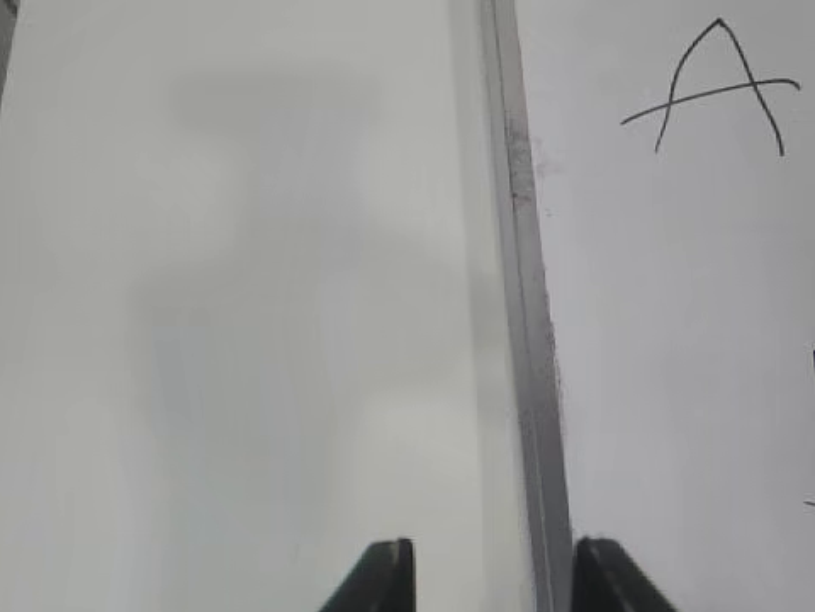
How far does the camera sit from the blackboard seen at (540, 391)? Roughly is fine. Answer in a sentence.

The depth at the blackboard seen at (540, 391) is 39 centimetres.

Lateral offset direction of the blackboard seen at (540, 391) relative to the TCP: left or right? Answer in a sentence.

In the photo, the blackboard seen at (540, 391) is found to the right of the gripper.

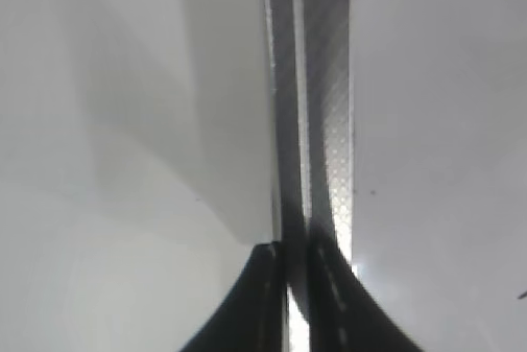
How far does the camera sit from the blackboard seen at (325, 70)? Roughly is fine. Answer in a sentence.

The depth at the blackboard seen at (325, 70) is 10 centimetres.

